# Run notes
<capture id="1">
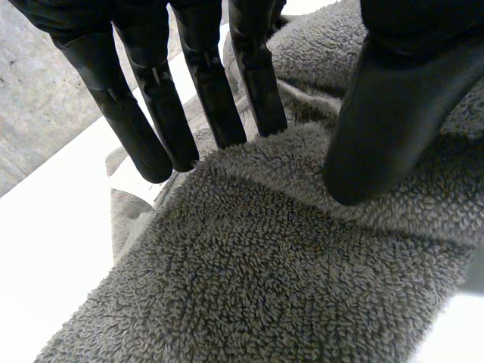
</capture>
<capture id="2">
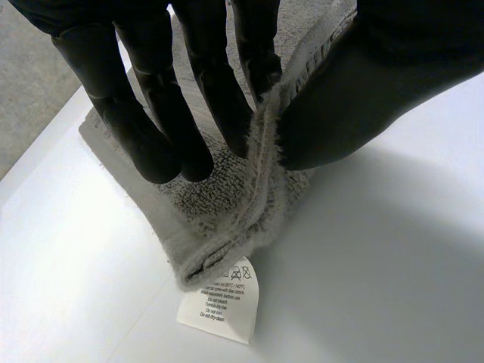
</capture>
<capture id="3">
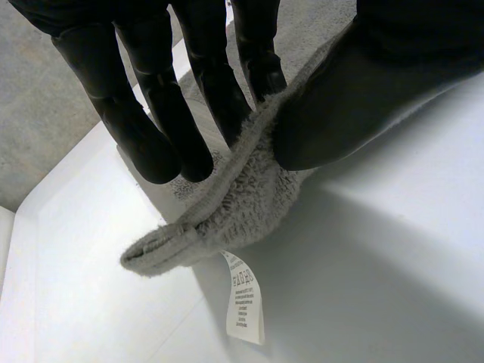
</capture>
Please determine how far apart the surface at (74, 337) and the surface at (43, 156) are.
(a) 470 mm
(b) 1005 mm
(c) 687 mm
(a)
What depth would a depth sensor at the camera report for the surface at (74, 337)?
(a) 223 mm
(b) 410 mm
(a)
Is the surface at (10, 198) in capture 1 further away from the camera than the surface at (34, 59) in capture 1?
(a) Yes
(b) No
(b)
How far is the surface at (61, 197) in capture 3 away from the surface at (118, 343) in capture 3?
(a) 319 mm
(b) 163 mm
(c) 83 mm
(a)
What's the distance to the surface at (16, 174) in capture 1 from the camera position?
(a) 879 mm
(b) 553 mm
(b)
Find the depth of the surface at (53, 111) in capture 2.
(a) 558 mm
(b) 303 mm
(a)
